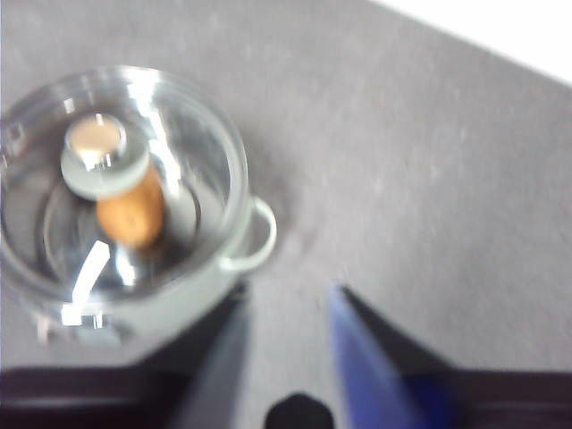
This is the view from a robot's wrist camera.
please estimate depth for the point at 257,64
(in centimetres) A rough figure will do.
Depth: 62 centimetres.
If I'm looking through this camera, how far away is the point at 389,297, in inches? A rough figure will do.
Estimated at 19 inches.
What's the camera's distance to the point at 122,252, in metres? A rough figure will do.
Around 0.44 metres.
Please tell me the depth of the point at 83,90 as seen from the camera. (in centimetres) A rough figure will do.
Around 40 centimetres.
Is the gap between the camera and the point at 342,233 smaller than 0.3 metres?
no
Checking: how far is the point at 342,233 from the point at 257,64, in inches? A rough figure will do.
That's roughly 12 inches.
